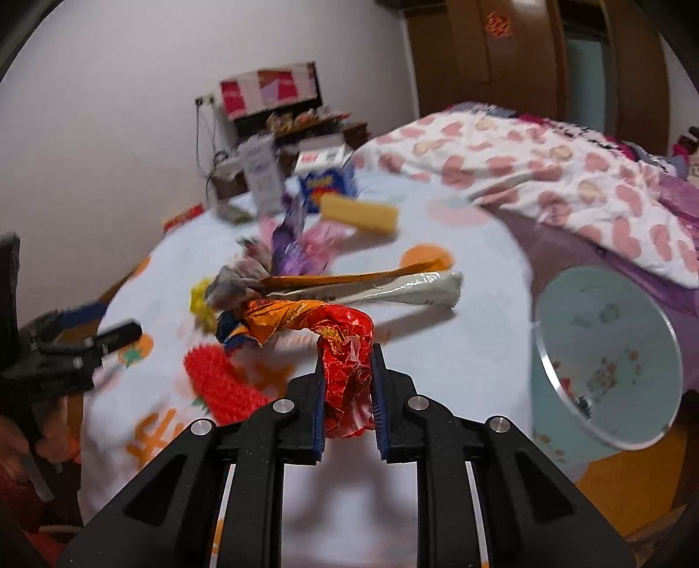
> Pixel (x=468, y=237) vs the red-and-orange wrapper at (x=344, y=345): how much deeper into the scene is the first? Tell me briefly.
Roughly 16.0cm farther from the camera.
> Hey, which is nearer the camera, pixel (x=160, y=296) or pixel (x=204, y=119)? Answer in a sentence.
Pixel (x=160, y=296) is the nearer one.
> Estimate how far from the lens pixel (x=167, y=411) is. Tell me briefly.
17.9cm or so.
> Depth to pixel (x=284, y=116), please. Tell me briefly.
Roughly 182.6cm from the viewpoint.
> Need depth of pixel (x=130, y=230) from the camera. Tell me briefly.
Estimated at 152.8cm.
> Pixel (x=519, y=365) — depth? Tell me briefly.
Roughly 16.2cm.
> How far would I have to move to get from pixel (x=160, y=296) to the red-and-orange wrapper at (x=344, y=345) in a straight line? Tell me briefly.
33.3cm or so.
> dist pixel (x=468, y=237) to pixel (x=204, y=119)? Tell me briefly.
approx 222.5cm
